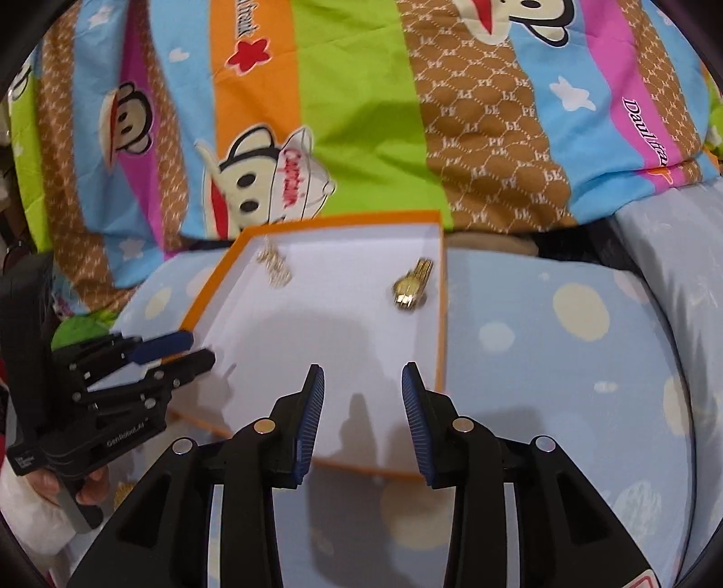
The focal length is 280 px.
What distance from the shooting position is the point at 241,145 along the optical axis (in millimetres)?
310

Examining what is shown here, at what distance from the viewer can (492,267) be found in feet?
0.695

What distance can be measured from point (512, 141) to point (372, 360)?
266mm

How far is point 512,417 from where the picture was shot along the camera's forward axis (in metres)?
0.134

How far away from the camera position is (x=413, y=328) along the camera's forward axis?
0.189 metres

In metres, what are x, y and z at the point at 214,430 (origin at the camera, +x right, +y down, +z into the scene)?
(-0.106, 0.090, 0.165)

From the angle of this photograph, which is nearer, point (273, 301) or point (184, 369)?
point (184, 369)

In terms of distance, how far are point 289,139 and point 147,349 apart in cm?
29.3

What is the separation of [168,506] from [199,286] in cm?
29.2

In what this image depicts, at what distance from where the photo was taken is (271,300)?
23.7cm

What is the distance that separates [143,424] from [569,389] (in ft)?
0.794

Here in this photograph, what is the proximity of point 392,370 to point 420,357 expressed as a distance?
0.76 inches

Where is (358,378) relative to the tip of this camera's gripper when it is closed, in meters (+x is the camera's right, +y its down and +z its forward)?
(-0.004, 0.011, 0.045)

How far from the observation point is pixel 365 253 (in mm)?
251

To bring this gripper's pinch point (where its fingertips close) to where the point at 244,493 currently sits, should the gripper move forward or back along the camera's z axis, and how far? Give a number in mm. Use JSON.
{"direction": "back", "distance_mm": 79}

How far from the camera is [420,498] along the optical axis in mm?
119

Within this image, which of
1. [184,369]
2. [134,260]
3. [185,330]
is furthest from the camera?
[134,260]

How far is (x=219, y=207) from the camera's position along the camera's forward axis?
1.181 ft

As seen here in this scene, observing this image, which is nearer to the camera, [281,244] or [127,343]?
[127,343]

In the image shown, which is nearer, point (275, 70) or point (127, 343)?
point (127, 343)

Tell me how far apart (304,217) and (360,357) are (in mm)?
213

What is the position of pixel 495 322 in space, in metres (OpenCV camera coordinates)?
(0.091, 0.012, 0.178)

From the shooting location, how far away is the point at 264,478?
0.058 meters

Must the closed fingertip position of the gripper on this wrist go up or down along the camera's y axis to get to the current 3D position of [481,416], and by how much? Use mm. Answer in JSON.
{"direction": "down", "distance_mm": 27}

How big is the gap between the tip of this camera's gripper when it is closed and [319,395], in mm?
30

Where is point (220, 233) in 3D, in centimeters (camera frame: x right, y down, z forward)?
(-21.6, -10.8, 37.6)

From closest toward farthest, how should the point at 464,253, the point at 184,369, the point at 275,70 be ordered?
the point at 184,369
the point at 464,253
the point at 275,70
